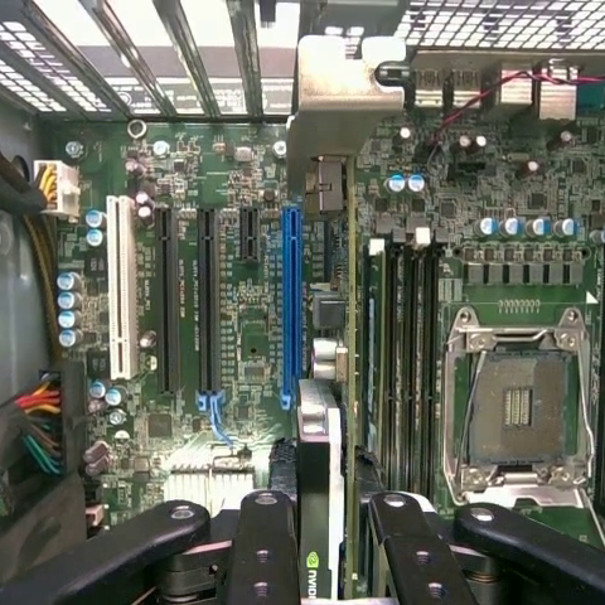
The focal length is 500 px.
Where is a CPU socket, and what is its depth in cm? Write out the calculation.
Pixel: (517, 434)
Opposite edges: (518, 325), (518, 499)
Size in pixels = 499 - 325 = 174 px
True size ~ 8.8 cm
Distance from the camera = focal length * true size / size in pixels = 500 * 8.8 / 174 = 25.3 cm
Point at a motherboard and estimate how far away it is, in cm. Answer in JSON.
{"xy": [522, 248], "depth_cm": 24.9}
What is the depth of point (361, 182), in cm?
24.5
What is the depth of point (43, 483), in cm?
21.0
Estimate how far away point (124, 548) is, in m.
0.085
